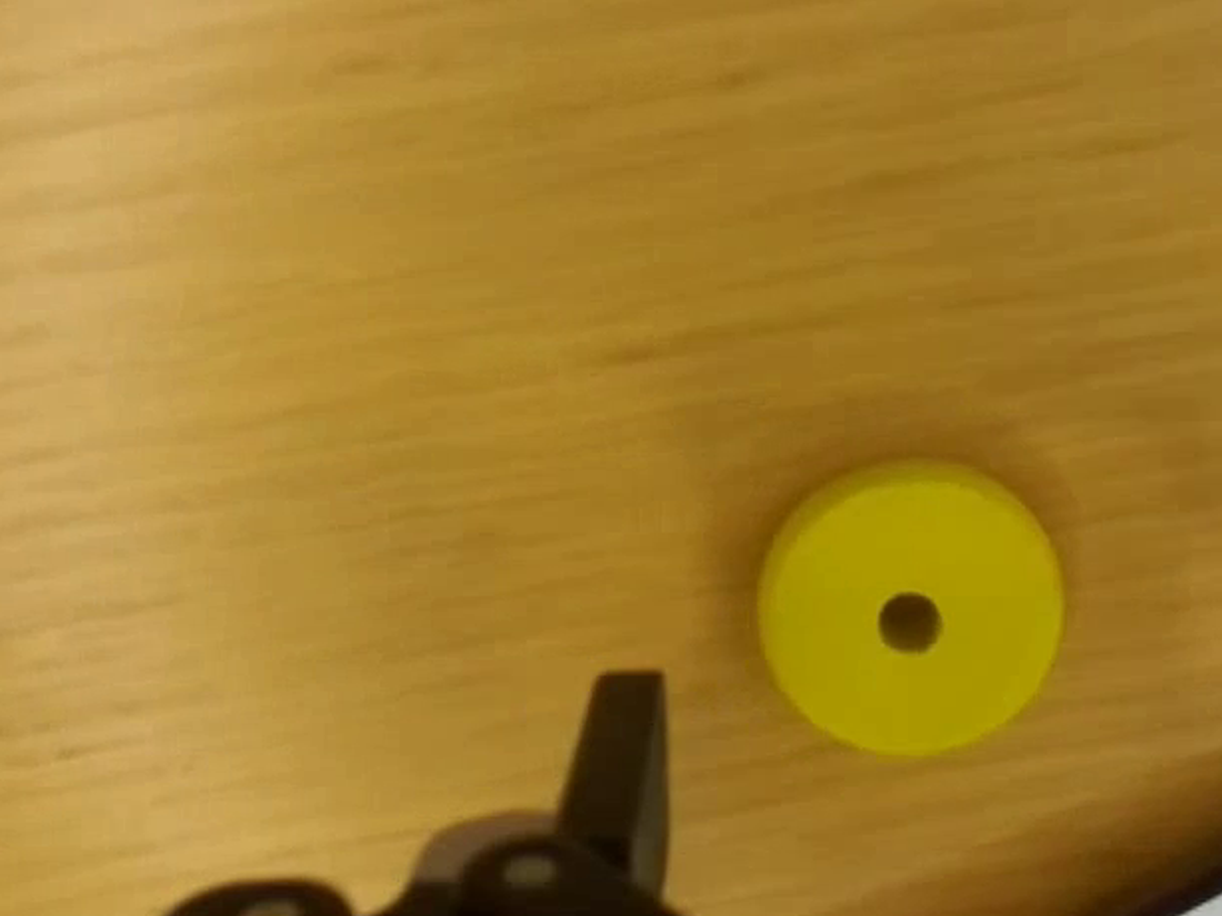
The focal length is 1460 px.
Before I do anything, I need to know how wide the yellow disc is.
A. 61mm
B. 36mm
C. 21mm
D. 12mm
B
How far does the yellow disc lie from the point of view of this shot?
A. 260mm
B. 173mm
C. 114mm
B
